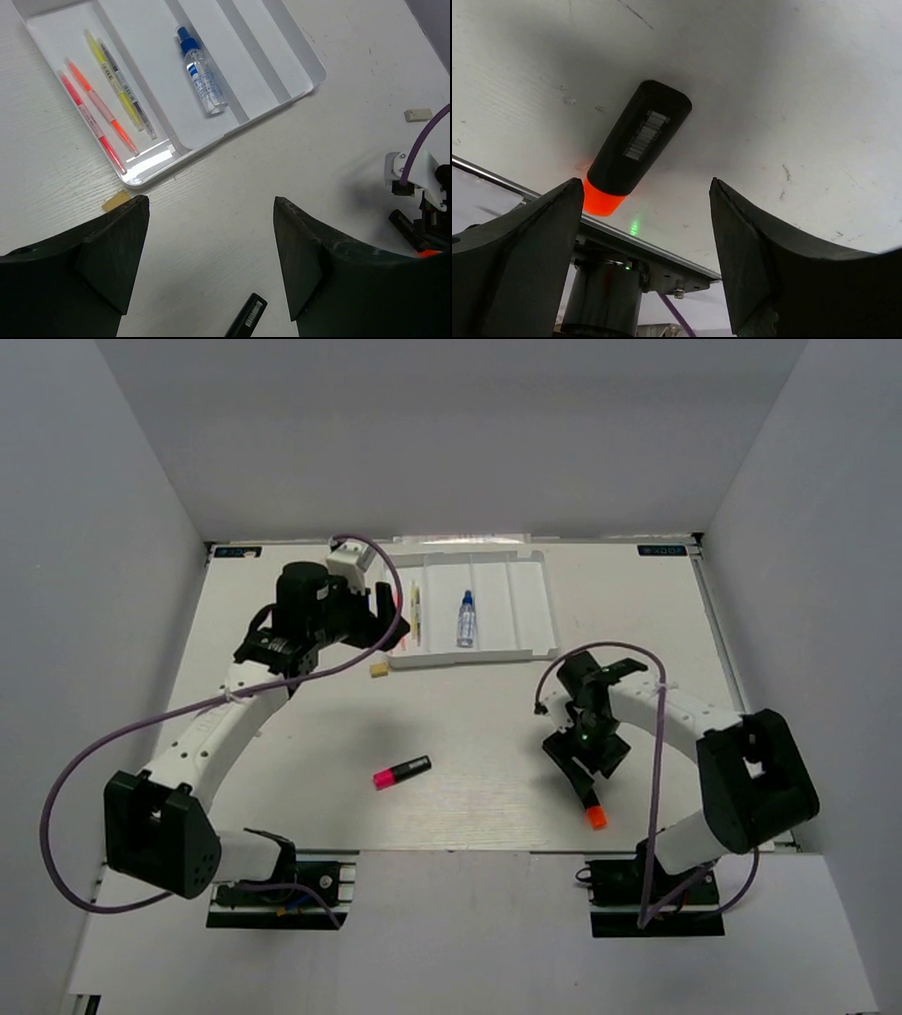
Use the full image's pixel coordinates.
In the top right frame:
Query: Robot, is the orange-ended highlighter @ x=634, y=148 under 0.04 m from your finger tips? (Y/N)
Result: Y
